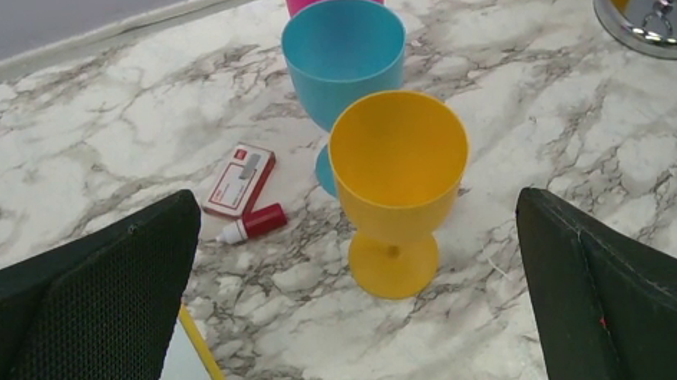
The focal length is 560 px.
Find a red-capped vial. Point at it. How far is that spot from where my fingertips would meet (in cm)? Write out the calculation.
Where the fingertips would meet: pixel (358, 202), depth ≈ 14.9 cm
Red-capped vial: pixel (257, 224), depth ≈ 46.7 cm
Forward = object depth − fingertip depth = 46.7 − 14.9 = 31.8 cm
Right of the fingertips ≈ -9.9 cm
Down from the fingertips ≈ 5.8 cm
Total distance = √(forward² + right² + down²) = √(31.8² + (-9.9)² + 5.8²) = 33.8 cm
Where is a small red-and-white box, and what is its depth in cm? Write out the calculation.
Position in the image: (241, 181)
Edge pixels: (222, 215), (256, 147)
Span in pixels = √((256 − 222)² + (215 − 147)²) = 76 px
Physical span ≈ 6.9 cm
Distance = focal length × physical span ÷ span in pixels = 560 × 6.9 ÷ 76 = 50.8 cm
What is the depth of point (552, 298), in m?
0.120
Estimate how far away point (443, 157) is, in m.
0.364
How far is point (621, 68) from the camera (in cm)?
58.3
